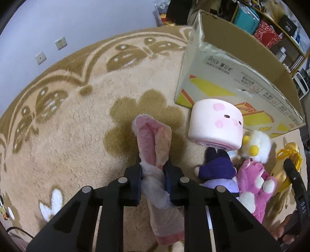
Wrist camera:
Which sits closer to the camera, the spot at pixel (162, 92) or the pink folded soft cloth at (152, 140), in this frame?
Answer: the pink folded soft cloth at (152, 140)
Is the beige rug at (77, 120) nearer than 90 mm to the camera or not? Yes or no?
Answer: no
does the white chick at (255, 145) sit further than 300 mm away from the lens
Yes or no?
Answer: no
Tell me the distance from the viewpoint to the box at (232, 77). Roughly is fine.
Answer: 92 mm
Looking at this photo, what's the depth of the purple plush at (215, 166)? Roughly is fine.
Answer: 128 mm
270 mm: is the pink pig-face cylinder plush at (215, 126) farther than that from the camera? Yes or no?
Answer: no
